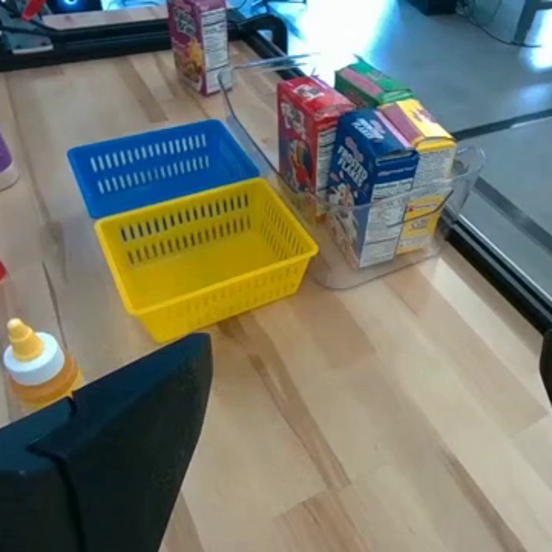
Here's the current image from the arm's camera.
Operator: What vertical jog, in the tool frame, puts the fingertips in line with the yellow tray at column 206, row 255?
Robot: 3.5 in down
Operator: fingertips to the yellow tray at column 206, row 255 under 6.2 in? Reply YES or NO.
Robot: NO
